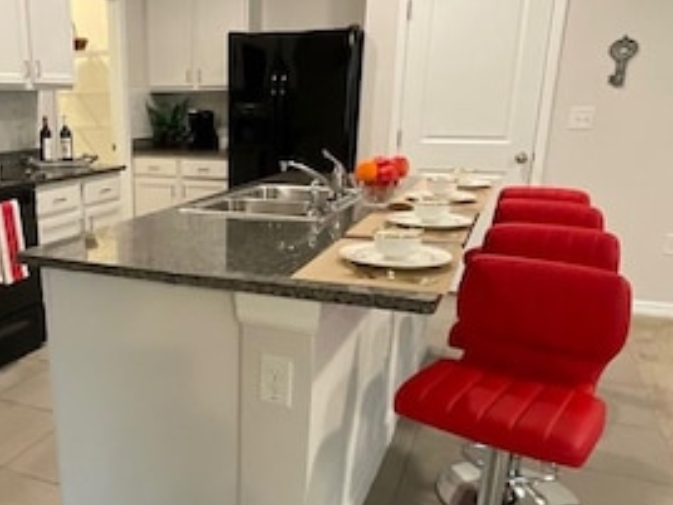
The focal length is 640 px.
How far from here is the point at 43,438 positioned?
7.68ft

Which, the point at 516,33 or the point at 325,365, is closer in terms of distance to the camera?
the point at 325,365

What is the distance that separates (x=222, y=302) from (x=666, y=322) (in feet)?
11.8

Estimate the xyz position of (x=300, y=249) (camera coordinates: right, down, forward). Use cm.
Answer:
(-12, 0, 171)

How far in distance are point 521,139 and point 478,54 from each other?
0.60 m

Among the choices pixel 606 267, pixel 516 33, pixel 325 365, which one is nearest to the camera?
pixel 325 365

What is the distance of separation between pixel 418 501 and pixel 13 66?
303 cm

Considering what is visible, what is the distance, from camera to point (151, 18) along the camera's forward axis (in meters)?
5.11

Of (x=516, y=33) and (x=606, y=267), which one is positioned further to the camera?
(x=516, y=33)

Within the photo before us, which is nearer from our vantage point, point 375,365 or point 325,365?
point 325,365

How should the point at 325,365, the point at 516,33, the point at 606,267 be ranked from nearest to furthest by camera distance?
the point at 325,365 < the point at 606,267 < the point at 516,33

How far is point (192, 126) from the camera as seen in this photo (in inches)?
207

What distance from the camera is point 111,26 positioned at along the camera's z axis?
4854 mm

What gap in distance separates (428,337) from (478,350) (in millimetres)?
1889

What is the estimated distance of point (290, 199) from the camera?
2.61m

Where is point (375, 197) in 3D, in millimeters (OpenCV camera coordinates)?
(115, -210, 2698)

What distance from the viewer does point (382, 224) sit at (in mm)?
2111

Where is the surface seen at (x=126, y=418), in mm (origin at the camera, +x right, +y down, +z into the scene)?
(-595, 467, 1663)

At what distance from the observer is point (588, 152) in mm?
4412

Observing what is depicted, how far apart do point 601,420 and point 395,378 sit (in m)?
1.03

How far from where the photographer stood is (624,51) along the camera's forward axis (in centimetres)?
426

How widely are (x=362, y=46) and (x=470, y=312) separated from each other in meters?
3.24

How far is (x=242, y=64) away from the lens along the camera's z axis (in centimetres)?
463
